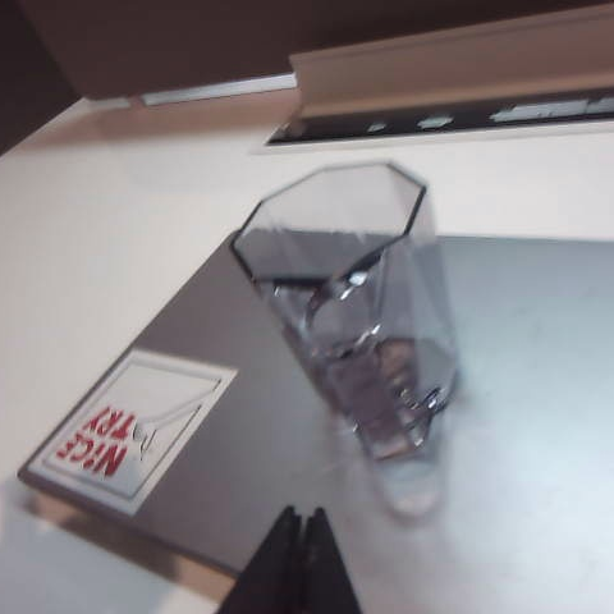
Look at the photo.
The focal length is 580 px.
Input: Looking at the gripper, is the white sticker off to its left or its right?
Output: left
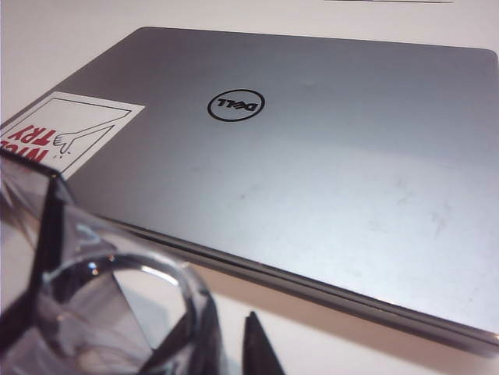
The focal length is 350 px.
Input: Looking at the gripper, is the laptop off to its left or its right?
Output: right
